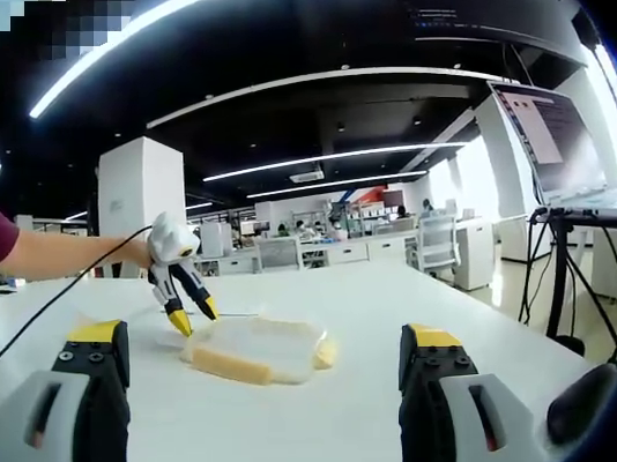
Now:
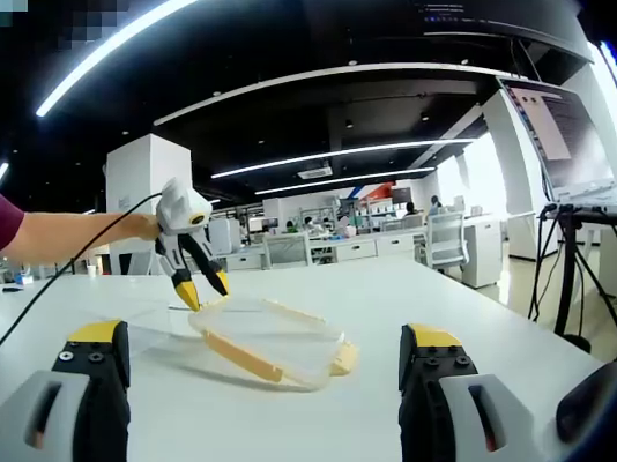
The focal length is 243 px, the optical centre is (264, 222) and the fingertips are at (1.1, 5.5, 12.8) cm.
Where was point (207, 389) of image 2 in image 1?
[201, 392]
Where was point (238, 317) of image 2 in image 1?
[230, 321]
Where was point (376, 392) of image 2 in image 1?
[368, 394]
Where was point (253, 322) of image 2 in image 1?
[245, 327]
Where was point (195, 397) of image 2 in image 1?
[190, 399]
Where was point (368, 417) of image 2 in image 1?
[361, 419]
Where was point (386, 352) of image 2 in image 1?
[384, 354]
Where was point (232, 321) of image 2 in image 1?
[225, 326]
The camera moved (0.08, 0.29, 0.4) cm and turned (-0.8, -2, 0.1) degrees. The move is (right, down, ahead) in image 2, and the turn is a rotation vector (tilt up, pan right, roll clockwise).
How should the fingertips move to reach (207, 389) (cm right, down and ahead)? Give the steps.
Same point in image 1: (201, 392)
Lens distortion: too large to triangulate
Depth by eye ~ 22.5 cm
Right of the camera ~ -6.5 cm
Down from the camera ~ 19.2 cm
Offset = (right, down, depth) - fingertips = (-6.5, 19.2, 22.5) - (1.1, 5.5, 12.8) = (-7.6, 13.7, 9.7) cm
Would closing now pinch that exact spot? no
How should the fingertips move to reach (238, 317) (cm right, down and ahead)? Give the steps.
Same point in image 1: (230, 321)
Lens distortion: small
Corrected for the turn = (230, 321) rotated by (0.8, 2, -0.1) degrees = (239, 317)
Disparity in x = 239 - 238 = 1 px, too small to triangulate
Depth by eye ~ 34.3 cm
Right of the camera ~ -3.8 cm
Down from the camera ~ 14.1 cm
Offset = (right, down, depth) - fingertips = (-3.8, 14.1, 34.3) - (1.1, 5.5, 12.8) = (-4.9, 8.6, 21.5) cm
Would closing now pinch that exact spot? no
